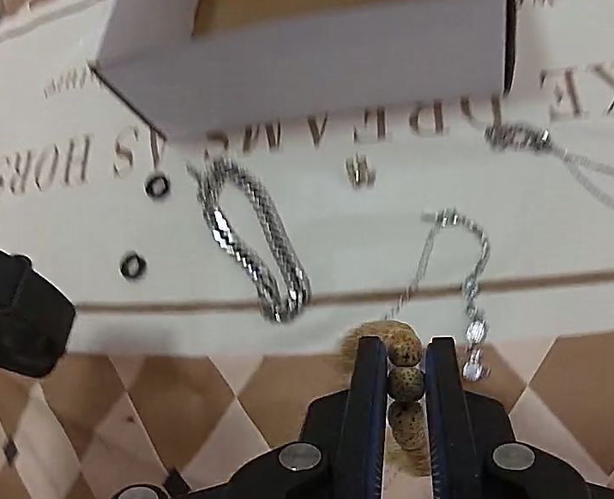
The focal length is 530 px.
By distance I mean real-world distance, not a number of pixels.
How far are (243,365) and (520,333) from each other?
0.12 meters

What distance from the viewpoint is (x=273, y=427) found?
213 millimetres

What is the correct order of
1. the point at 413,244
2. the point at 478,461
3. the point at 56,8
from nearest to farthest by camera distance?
the point at 478,461 < the point at 413,244 < the point at 56,8

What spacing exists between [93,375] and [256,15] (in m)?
0.21

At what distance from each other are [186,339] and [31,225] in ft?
0.45

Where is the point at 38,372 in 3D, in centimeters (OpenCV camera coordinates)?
(-11.1, 5.0, 19.1)

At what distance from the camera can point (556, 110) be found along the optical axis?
0.21 m

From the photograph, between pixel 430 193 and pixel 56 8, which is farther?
pixel 56 8

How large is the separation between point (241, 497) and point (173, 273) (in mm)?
190

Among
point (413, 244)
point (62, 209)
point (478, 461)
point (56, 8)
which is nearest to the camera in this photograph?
point (478, 461)

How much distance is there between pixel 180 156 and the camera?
26.9 centimetres

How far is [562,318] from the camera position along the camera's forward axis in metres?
0.19

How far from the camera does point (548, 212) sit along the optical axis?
7.97 inches

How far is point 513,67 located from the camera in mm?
203

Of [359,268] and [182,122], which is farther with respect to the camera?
[182,122]

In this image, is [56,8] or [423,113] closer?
[423,113]

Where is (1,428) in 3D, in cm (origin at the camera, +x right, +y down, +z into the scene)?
(-18.3, 10.4, 25.9)

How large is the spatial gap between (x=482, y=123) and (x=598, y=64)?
6.7 cm

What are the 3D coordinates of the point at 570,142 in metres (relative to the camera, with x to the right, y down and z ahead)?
(0.114, -0.046, 0.207)

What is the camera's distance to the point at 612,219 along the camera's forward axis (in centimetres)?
19.2

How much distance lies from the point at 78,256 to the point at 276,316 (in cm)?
12.4

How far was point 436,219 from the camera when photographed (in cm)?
21.7

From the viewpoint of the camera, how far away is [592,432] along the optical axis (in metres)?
0.17
